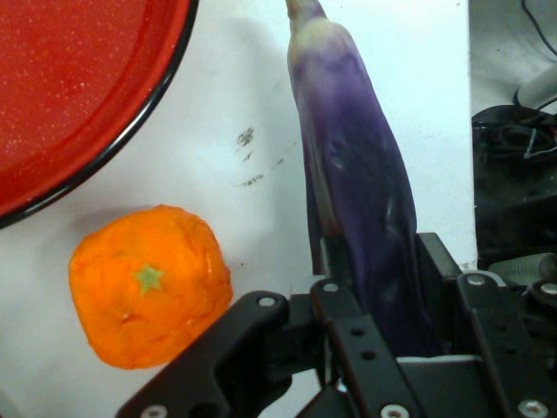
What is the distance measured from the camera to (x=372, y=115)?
0.643 feet

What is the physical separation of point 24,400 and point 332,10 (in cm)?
22.6

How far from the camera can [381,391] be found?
0.324 ft

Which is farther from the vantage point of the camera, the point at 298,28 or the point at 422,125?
the point at 422,125

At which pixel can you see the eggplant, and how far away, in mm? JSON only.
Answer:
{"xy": [356, 192], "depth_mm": 187}

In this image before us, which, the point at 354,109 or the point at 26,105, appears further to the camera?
the point at 26,105

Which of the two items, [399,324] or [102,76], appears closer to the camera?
[399,324]

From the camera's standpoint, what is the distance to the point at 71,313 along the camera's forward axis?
0.252m

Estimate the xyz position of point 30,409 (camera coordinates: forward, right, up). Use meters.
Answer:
(0.246, -0.103, -0.084)

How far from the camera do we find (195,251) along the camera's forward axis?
0.212m

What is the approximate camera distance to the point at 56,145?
0.247 metres

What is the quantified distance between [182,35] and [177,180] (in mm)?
65

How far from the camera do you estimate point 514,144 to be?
0.895 metres

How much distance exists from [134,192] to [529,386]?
200 millimetres

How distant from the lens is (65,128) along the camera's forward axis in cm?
25.0

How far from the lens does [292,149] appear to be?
0.276 meters

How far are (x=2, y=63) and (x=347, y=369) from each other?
0.218m

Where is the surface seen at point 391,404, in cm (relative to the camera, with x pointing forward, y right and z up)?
(9.5, 1.9, -3.2)
